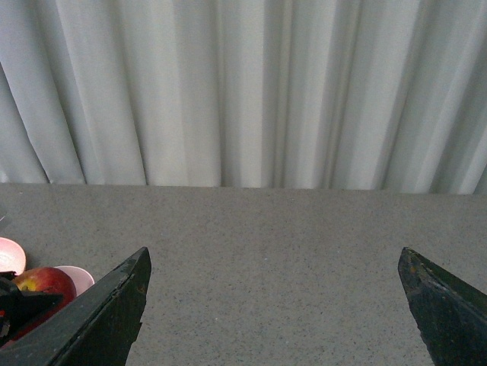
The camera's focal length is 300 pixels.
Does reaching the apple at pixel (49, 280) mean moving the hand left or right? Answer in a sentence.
To grasp the apple at pixel (49, 280), the jaws have to slide left.
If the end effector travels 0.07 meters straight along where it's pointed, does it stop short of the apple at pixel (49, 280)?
Yes
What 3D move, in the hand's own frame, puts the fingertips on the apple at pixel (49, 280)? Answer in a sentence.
It's 0.227 meters to the left, 0.190 meters down and 0.163 meters forward in the gripper's frame.
